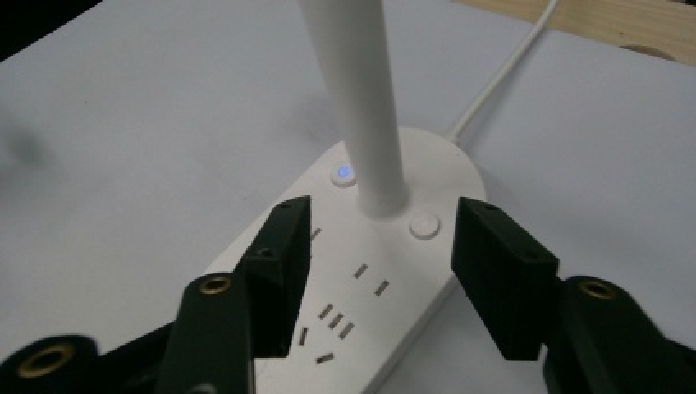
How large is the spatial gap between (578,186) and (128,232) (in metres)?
0.287

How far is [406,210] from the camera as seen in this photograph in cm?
17.7

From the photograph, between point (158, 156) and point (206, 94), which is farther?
point (206, 94)

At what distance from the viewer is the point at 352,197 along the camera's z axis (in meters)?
0.188

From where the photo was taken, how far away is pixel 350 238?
176 mm

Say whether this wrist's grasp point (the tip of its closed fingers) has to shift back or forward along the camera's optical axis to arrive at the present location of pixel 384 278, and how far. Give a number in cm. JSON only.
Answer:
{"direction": "forward", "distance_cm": 5.0}

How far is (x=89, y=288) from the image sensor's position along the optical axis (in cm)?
23.0

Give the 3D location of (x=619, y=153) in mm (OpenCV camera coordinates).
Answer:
(155, -25, 202)

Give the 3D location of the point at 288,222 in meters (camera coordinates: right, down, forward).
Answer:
(-0.014, 0.006, 0.087)

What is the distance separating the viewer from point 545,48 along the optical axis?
0.255m

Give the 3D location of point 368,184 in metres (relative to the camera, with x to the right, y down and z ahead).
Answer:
(0.009, -0.005, 0.157)

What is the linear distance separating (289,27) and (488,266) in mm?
319

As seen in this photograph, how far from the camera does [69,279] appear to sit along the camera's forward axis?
0.777 ft

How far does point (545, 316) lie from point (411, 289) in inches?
3.47

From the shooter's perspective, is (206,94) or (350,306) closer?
(350,306)

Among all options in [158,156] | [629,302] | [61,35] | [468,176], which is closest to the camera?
[629,302]

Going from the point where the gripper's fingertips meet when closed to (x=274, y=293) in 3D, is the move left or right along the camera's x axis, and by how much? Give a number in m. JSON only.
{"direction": "left", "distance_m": 0.023}

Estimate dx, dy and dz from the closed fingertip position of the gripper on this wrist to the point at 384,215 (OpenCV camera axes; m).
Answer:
(0.010, 0.003, 0.063)

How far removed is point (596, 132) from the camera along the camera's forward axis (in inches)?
8.35

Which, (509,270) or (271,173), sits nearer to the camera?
(509,270)

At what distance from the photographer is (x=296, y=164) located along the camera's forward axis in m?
0.246

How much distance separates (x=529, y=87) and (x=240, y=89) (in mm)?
223

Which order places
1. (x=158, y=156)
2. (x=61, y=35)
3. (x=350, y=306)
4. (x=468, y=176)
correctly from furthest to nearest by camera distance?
1. (x=61, y=35)
2. (x=158, y=156)
3. (x=468, y=176)
4. (x=350, y=306)

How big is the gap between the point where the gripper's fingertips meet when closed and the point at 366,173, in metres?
0.040

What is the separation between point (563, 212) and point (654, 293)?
0.171ft

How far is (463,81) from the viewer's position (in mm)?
255

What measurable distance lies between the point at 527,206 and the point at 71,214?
317mm
